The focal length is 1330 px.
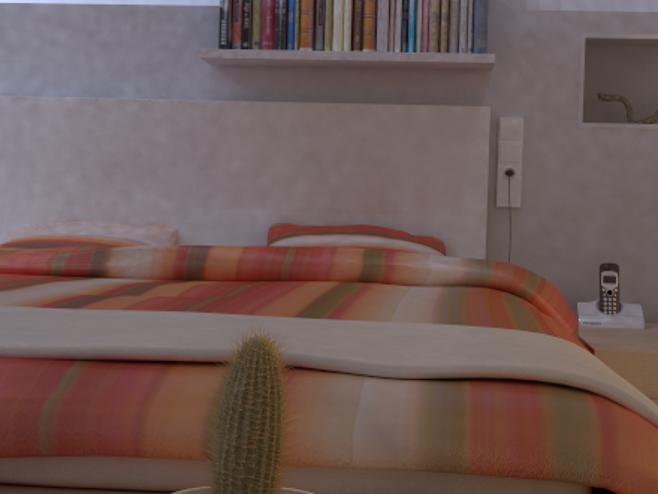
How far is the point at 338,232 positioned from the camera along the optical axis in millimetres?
4113

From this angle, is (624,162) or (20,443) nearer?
(20,443)

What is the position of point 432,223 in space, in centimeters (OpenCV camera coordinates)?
(33, -7, 420)

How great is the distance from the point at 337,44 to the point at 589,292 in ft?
3.72

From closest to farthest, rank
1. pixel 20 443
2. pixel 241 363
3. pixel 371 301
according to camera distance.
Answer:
1. pixel 241 363
2. pixel 20 443
3. pixel 371 301

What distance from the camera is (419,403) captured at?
4.68 ft

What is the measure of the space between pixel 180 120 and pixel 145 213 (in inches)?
12.6

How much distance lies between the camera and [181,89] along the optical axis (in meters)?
4.36

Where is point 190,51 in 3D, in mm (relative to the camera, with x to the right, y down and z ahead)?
(-456, -643, 4351)

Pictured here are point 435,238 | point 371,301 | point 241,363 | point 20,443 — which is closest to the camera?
point 241,363

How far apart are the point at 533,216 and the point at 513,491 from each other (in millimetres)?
2915

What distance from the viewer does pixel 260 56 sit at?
410cm

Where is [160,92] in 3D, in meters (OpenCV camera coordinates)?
(-0.56, -0.51, 4.37)

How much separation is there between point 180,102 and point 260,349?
10.8ft

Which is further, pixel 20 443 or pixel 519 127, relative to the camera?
pixel 519 127

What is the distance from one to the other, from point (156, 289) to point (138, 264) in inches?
19.5

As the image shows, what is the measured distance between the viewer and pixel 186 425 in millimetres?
1402

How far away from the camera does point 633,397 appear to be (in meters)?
1.47

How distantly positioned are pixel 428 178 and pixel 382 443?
286cm

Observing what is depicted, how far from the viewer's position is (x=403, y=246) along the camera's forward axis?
157 inches

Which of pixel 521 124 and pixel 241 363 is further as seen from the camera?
pixel 521 124

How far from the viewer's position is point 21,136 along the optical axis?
4304 mm

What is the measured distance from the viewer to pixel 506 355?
1.58m
